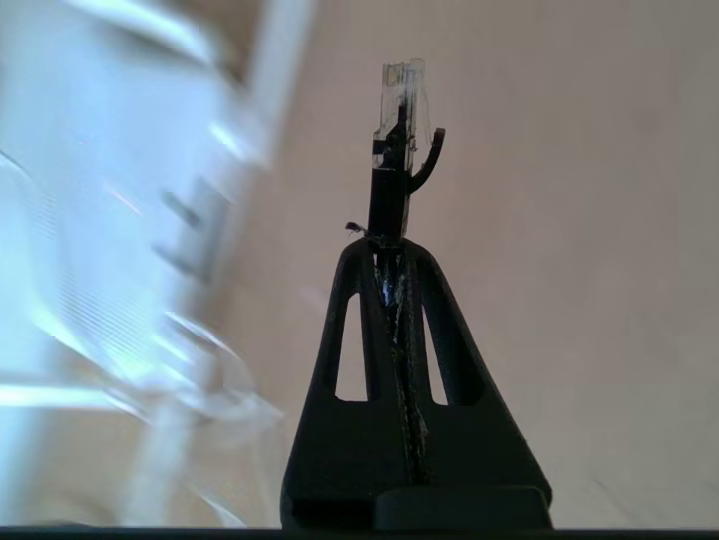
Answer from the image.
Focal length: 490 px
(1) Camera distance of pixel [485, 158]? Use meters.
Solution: 0.258
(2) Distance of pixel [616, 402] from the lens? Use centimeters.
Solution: 22.2
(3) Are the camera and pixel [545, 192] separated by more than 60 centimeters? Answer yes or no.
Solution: No.
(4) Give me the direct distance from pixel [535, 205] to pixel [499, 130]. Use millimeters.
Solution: 44
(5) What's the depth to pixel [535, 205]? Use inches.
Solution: 9.6
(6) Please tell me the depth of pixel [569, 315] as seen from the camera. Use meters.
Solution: 0.234
